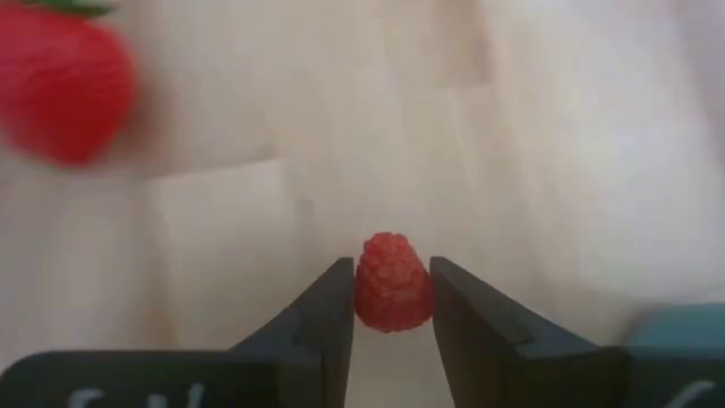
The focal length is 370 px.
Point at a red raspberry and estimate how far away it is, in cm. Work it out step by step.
Pixel: (393, 281)
Edge pixels: (394, 232), (394, 332)
Apparent span = 332 − 232 = 100 px
Physical span ≈ 2.7 cm
Distance from the camera = focal length × physical span ÷ apparent span = 370 × 2.7 ÷ 100 = 10.0 cm
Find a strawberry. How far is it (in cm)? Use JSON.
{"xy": [57, 79], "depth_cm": 9.1}
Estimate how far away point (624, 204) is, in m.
0.162
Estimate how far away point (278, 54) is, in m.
0.134
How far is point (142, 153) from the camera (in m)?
0.119
